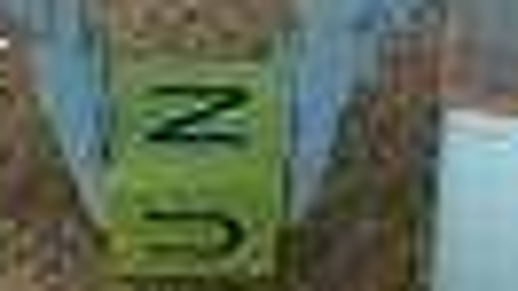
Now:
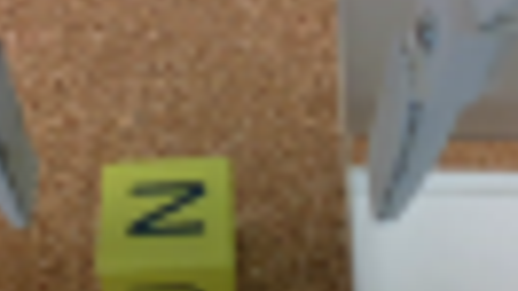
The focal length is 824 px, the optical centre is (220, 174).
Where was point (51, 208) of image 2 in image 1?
hidden
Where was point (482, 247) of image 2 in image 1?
out of view
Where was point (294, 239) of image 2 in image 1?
[370, 162]
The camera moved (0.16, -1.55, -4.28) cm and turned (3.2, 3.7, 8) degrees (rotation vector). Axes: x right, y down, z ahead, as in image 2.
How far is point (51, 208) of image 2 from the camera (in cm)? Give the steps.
In image 1: hidden, so can't triangulate
Estimated depth ≈ 25.8 cm
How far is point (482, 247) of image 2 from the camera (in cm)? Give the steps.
In image 1: out of view, so can't triangulate
Estimated depth ≈ 38.2 cm
